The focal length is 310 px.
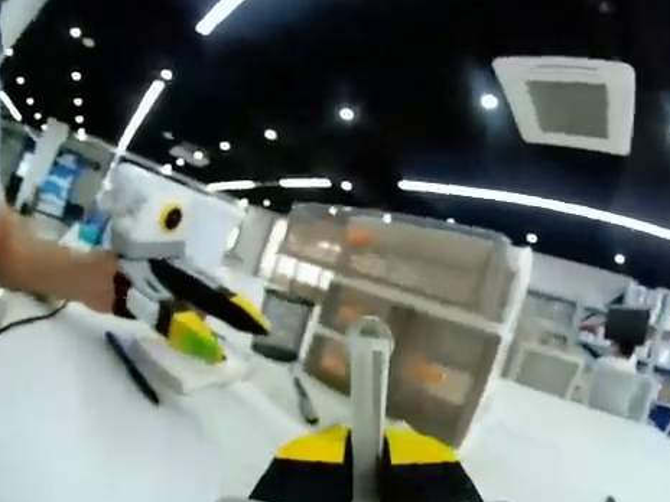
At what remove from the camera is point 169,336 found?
202 mm

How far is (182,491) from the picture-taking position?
11.5 cm

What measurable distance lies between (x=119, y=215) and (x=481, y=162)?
11.102 ft

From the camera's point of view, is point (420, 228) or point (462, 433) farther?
point (462, 433)

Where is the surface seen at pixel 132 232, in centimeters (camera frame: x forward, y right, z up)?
(23.0, -18.2, 2.1)

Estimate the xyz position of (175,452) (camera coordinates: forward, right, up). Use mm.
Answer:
(148, -109, -125)

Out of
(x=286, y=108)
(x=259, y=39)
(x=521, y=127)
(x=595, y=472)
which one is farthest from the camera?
(x=286, y=108)

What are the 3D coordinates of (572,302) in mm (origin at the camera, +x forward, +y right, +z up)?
(3645, 3646, -698)

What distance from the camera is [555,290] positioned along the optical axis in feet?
12.824

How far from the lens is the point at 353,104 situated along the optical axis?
2.950m

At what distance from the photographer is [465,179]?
3442 mm

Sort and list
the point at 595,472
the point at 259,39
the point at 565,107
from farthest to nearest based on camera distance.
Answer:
the point at 259,39
the point at 565,107
the point at 595,472

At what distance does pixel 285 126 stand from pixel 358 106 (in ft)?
4.141

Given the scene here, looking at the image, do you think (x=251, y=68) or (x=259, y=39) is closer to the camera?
(x=259, y=39)

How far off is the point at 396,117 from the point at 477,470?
315.0cm

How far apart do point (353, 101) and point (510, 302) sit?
3.068 m

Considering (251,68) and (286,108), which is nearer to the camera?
(251,68)

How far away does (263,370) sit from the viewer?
372 millimetres

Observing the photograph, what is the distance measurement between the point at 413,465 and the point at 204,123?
203.36 inches

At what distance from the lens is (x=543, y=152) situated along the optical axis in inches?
90.44

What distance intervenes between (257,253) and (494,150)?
4.320 m

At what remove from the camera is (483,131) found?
2.511 meters

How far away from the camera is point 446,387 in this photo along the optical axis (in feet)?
0.924
